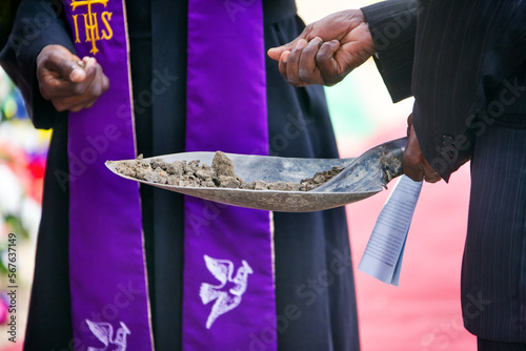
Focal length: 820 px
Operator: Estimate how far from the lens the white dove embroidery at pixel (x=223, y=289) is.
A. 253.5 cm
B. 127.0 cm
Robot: B
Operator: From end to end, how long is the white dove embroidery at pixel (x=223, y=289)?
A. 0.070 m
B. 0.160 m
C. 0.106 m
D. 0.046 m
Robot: C
